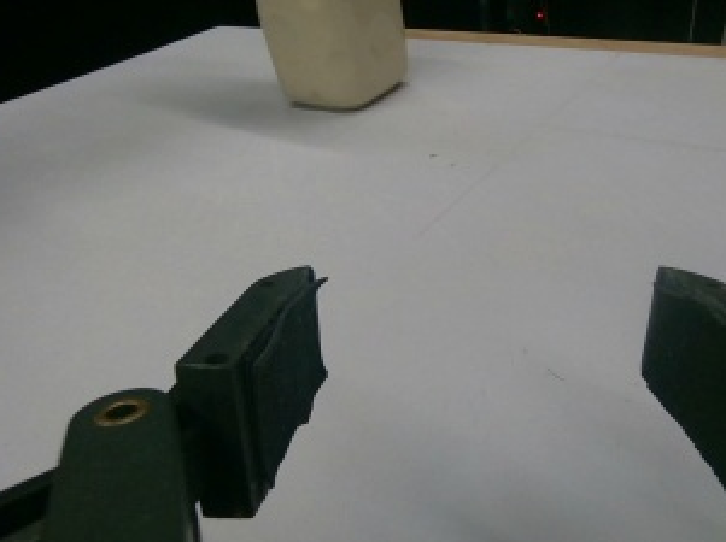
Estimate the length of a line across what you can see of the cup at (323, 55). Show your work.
Real span ≈ 9.5 cm
Edge pixels: (271, 55), (406, 55)
Apparent span = 406 − 271 = 135 px
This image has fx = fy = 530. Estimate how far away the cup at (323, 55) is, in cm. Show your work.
Distance = focal length × real span / apparent span = 530 × 9.5 / 135 = 37.3 cm
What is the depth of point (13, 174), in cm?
35.5
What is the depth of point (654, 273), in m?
0.203
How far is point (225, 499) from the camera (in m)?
0.072
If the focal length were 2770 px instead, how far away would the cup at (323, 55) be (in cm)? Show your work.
Distance = focal length × real span / apparent span = 2770 × 9.5 / 135 = 194.9 cm
